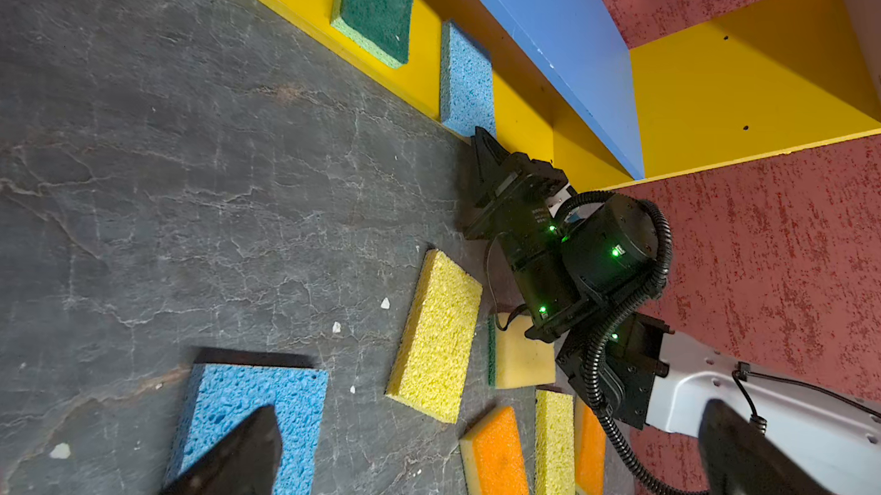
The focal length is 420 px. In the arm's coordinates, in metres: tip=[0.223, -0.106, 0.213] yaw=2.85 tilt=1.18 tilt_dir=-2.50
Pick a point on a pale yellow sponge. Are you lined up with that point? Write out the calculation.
Pale yellow sponge: at (426, 384)
Spot straight below the gripper: (124, 396)
Error right in the image ~ 0.196 m
Error up in the image ~ -0.002 m
Image right, in the arm's axes = (cos(yaw), sin(yaw)) = (cos(2.85), sin(2.85)) = (-0.958, 0.287)
Image up, in the arm's axes = (-sin(yaw), cos(yaw)) = (-0.287, -0.958)
Move = error right * image right + error up * image up = 0.196 * (-0.958, 0.287) + (-0.002) * (-0.287, -0.958) = (-0.187, 0.058) m
New position = tip + move = (0.223, -0.106) + (-0.187, 0.058) = (0.036, -0.048) m
Distance to move = sqrt((-0.187)**2 + 0.058**2) = 0.196 m
Lined up (within 0.02 m)? 0.196 >= 0.02, so no
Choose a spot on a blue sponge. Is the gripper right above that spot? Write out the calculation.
Blue sponge: at (467, 77)
Spot straight below the gripper: (124, 396)
Error right in the image ~ 0.225 m
Error up in the image ~ 0.287 m
Image right, in the arm's axes = (cos(yaw), sin(yaw)) = (cos(2.85), sin(2.85)) = (-0.958, 0.287)
Image up, in the arm's axes = (-sin(yaw), cos(yaw)) = (-0.287, -0.958)
Move = error right * image right + error up * image up = 0.225 * (-0.958, 0.287) + 0.287 * (-0.287, -0.958) = (-0.298, -0.210) m
New position = tip + move = (0.223, -0.106) + (-0.298, -0.210) = (-0.075, -0.316) m
Distance to move = sqrt((-0.298)**2 + (-0.210)**2) = 0.365 m
Lined up (within 0.02 m)? 0.365 >= 0.02, so no
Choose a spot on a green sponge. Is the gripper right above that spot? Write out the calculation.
Green sponge: at (371, 4)
Spot straight below the gripper: (124, 396)
Error right in the image ~ 0.088 m
Error up in the image ~ 0.274 m
Image right, in the arm's axes = (cos(yaw), sin(yaw)) = (cos(2.85), sin(2.85)) = (-0.958, 0.287)
Image up, in the arm's axes = (-sin(yaw), cos(yaw)) = (-0.287, -0.958)
Move = error right * image right + error up * image up = 0.088 * (-0.958, 0.287) + 0.274 * (-0.287, -0.958) = (-0.163, -0.237) m
New position = tip + move = (0.223, -0.106) + (-0.163, -0.237) = (0.060, -0.343) m
Distance to move = sqrt((-0.163)**2 + (-0.237)**2) = 0.288 m
Lined up (within 0.02 m)? 0.288 >= 0.02, so no
